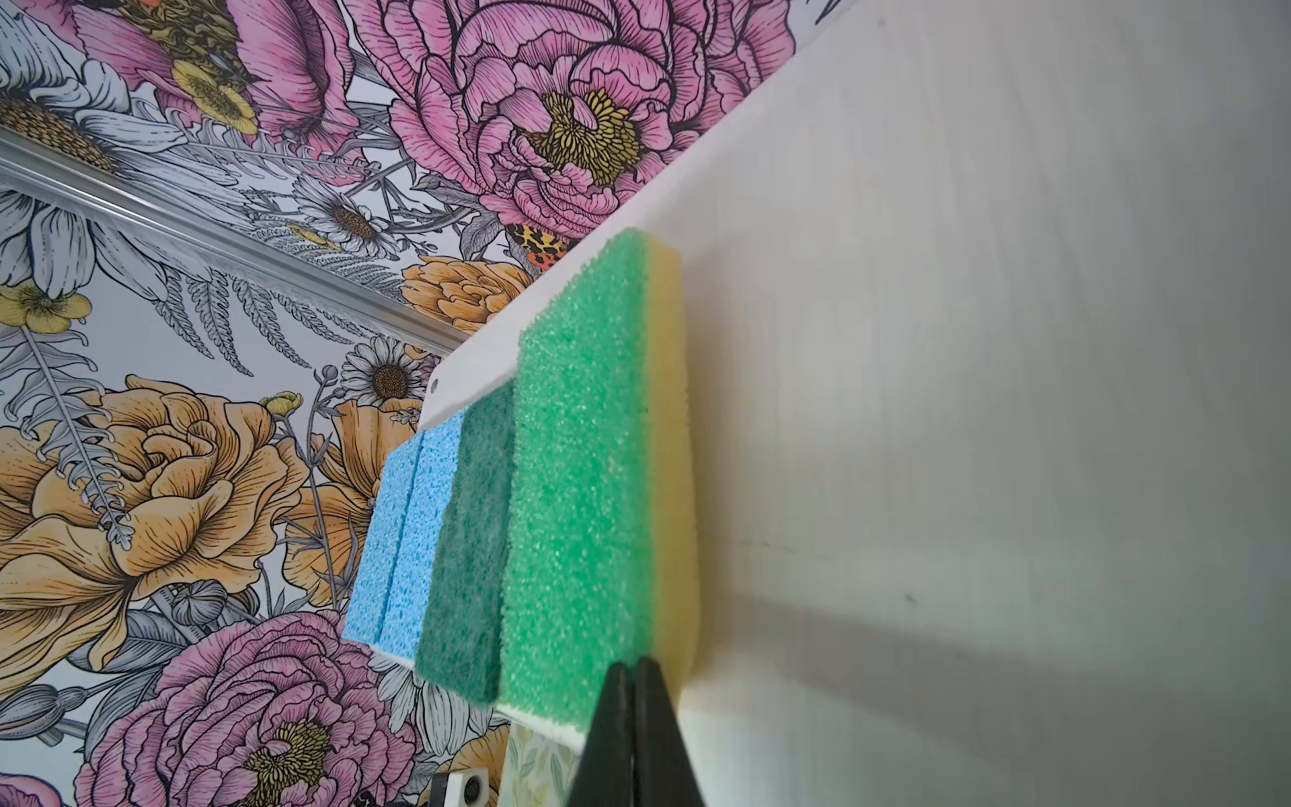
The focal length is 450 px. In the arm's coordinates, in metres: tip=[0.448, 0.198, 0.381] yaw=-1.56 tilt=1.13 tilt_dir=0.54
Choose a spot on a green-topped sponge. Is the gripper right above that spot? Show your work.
Green-topped sponge: at (598, 581)
Going straight down, the gripper lands at: (710, 675)
Offset right in the picture ≈ -0.014 m
Offset up in the picture ≈ 0.020 m
Picture right, in the arm's axes = (cos(yaw), sin(yaw)) = (cos(-1.56), sin(-1.56)) = (0.011, -1.000)
Picture up, in the arm's axes = (-sin(yaw), cos(yaw)) = (1.000, 0.011)
Move = offset right × picture right + offset up × picture up = -0.014 × (0.011, -1.000) + 0.020 × (1.000, 0.011) = (0.020, 0.014) m
Goal = tip + move = (0.448, 0.198) + (0.020, 0.014) = (0.468, 0.212) m
Length of the move = √(0.020² + 0.014²) = 0.024 m
Lined up (within 0.02 m)? 0.024 ≥ 0.02, so no
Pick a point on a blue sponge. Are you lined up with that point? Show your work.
Blue sponge: at (437, 460)
Going straight down, the gripper lands at: (710, 675)
Offset right in the picture ≈ -0.176 m
Offset up in the picture ≈ 0.094 m
Picture right, in the arm's axes = (cos(yaw), sin(yaw)) = (cos(-1.56), sin(-1.56)) = (0.011, -1.000)
Picture up, in the arm's axes = (-sin(yaw), cos(yaw)) = (1.000, 0.011)
Move = offset right × picture right + offset up × picture up = -0.176 × (0.011, -1.000) + 0.094 × (1.000, 0.011) = (0.092, 0.177) m
Goal = tip + move = (0.448, 0.198) + (0.092, 0.177) = (0.540, 0.375) m
Length of the move = √(0.092² + 0.177²) = 0.199 m
Lined up (within 0.02 m)? 0.199 ≥ 0.02, so no
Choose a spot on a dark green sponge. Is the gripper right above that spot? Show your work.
Dark green sponge: at (459, 662)
Going straight down, the gripper lands at: (710, 675)
Offset right in the picture ≈ -0.101 m
Offset up in the picture ≈ 0.000 m
Picture right, in the arm's axes = (cos(yaw), sin(yaw)) = (cos(-1.56), sin(-1.56)) = (0.011, -1.000)
Picture up, in the arm's axes = (-sin(yaw), cos(yaw)) = (1.000, 0.011)
Move = offset right × picture right + offset up × picture up = -0.101 × (0.011, -1.000) + 0.000 × (1.000, 0.011) = (-0.001, 0.101) m
Goal = tip + move = (0.448, 0.198) + (-0.001, 0.101) = (0.447, 0.299) m
Length of the move = √((-0.001)² + 0.101²) = 0.101 m
Lined up (within 0.02 m)? 0.101 ≥ 0.02, so no
